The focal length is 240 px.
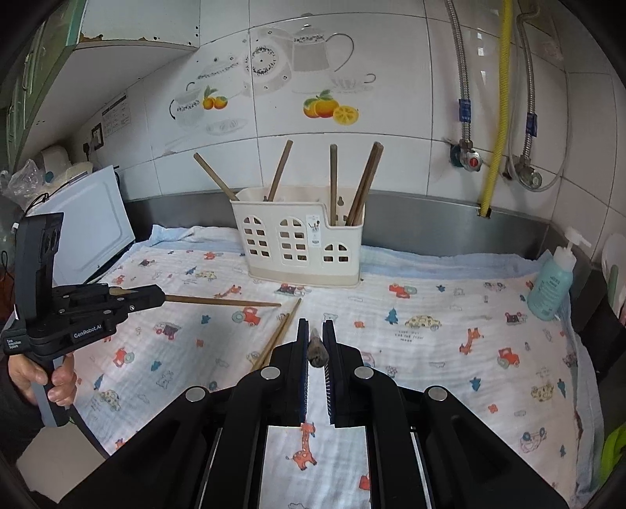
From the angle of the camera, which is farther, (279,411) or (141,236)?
(141,236)

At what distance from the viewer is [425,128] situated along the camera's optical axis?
336 mm

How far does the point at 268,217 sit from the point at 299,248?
0.211ft

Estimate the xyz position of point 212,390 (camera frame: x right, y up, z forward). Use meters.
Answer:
(-0.115, -0.143, 0.235)

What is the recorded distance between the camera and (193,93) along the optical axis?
379 millimetres

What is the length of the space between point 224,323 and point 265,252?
0.414 feet

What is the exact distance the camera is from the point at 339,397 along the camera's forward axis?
72 millimetres

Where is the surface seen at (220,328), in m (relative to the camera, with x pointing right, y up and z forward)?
(-0.131, -0.088, 0.316)

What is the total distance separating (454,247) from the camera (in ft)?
1.362

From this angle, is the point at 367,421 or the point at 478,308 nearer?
the point at 367,421

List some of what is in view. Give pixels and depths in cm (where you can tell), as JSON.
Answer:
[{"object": "white appliance", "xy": [90, 227]}, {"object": "teal soap bottle", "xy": [552, 282]}, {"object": "holder", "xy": [297, 239], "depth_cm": 34.1}]

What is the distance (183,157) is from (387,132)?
1.506ft

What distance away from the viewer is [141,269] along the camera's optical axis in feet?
1.481

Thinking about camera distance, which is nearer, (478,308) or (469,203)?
(478,308)

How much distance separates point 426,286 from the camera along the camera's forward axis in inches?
14.28

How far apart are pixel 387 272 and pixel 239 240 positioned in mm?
313

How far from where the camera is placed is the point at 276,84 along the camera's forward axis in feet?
1.148

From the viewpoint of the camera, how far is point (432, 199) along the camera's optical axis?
1.269 feet
